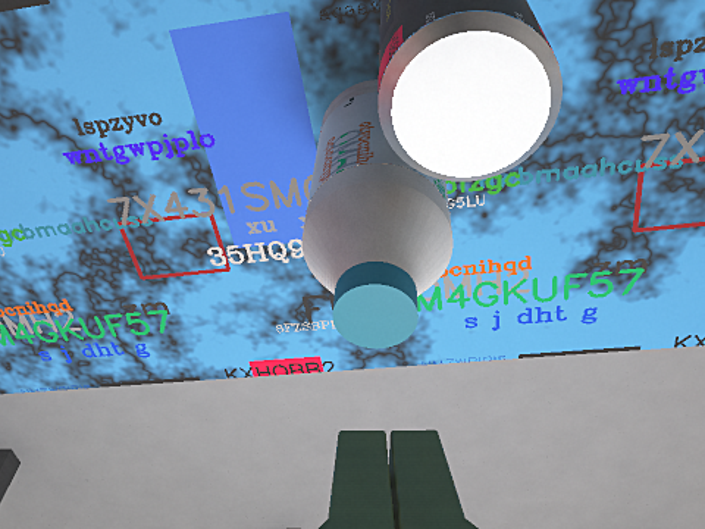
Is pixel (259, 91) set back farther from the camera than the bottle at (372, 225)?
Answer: Yes.
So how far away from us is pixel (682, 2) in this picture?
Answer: Pixel (682, 2) sits 31.2 centimetres from the camera.
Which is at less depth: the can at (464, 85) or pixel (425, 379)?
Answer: Between the can at (464, 85) and pixel (425, 379), the lens is nearest to the can at (464, 85).
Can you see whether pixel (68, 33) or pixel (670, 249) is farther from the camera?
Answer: Looking at pixel (68, 33) and pixel (670, 249), the one further back is pixel (670, 249).
